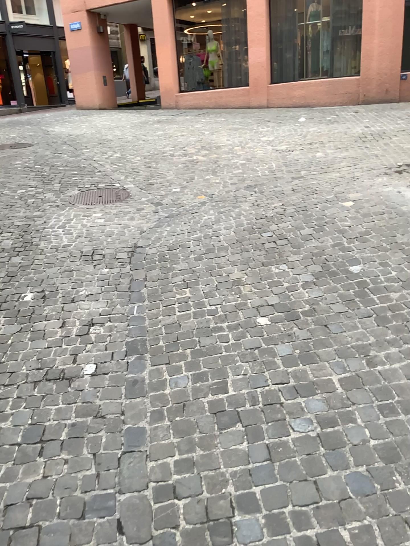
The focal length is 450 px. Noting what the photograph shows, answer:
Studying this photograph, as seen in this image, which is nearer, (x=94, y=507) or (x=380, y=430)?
(x=94, y=507)

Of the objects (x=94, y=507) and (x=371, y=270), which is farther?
(x=371, y=270)

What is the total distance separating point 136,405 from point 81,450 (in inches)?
12.9

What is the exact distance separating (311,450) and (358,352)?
2.27ft

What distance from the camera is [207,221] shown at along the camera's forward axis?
167 inches

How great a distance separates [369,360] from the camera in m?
2.26

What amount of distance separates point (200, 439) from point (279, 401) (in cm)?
41

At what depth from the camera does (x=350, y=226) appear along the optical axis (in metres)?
3.67

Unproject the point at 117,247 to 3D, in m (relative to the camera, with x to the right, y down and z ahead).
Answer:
(-0.75, -0.17, 3.93)

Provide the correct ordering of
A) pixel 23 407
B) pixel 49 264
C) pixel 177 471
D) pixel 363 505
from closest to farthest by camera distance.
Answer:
pixel 363 505, pixel 177 471, pixel 23 407, pixel 49 264

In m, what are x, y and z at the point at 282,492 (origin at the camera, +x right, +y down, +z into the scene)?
(0.29, 0.83, 1.67)

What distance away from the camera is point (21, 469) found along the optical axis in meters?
1.87

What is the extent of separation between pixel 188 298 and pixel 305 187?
2275 millimetres

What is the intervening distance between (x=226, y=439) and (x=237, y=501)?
0.30 metres

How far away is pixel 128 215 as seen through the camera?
465 centimetres

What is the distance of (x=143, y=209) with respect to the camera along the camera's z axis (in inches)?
189

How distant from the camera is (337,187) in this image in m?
4.54

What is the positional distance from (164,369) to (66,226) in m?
2.55

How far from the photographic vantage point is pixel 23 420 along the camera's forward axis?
211 cm

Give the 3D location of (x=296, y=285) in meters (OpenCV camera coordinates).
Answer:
(0.61, 0.12, 3.00)

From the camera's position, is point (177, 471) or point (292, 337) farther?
point (292, 337)

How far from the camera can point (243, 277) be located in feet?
10.5

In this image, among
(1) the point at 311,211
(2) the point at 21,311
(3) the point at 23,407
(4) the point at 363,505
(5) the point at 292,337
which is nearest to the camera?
(4) the point at 363,505
